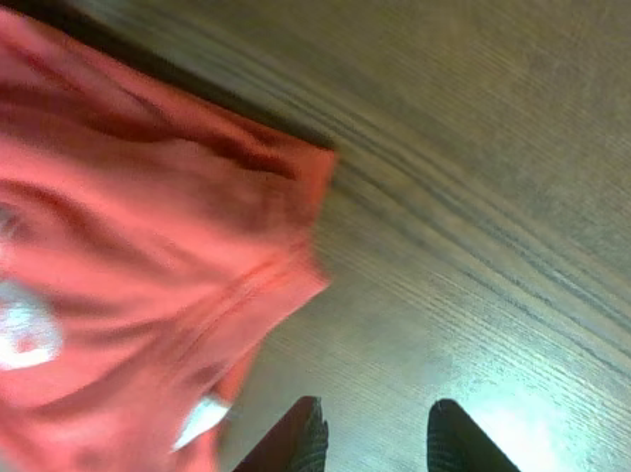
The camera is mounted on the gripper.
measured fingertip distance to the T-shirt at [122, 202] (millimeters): 151
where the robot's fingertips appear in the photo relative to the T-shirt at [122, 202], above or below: below
